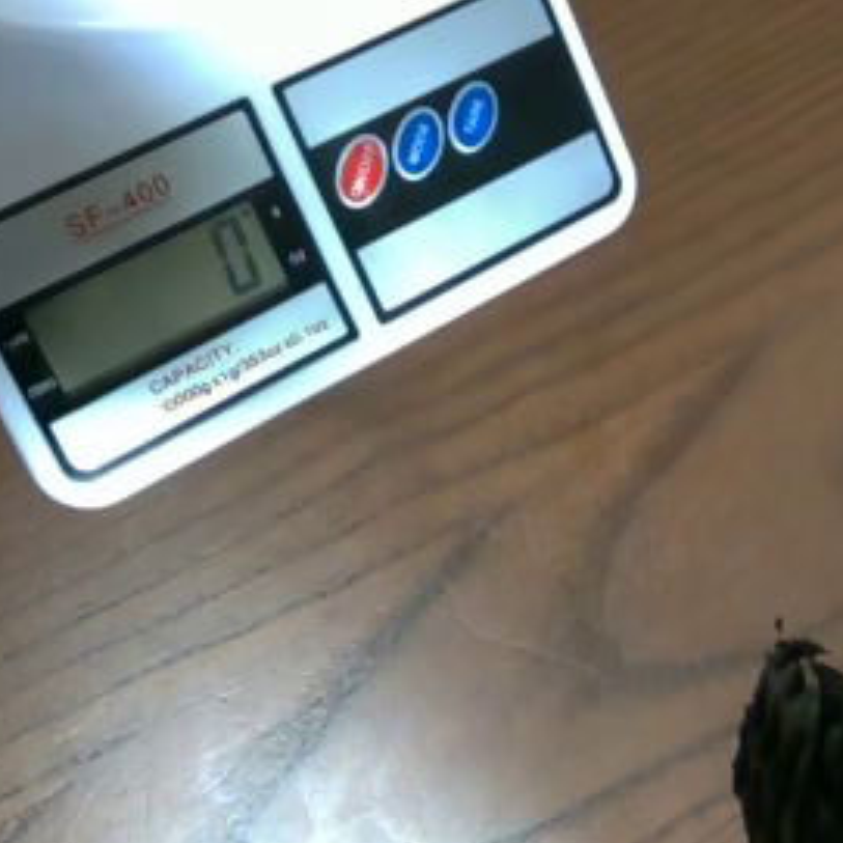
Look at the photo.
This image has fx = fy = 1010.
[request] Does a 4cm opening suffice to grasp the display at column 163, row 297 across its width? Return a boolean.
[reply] True
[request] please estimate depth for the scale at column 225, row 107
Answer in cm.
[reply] 20.7
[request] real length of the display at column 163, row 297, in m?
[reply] 0.051
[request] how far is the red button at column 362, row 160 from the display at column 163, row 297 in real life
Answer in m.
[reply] 0.052
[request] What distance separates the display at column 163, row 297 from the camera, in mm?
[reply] 206
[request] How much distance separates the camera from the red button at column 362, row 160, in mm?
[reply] 216
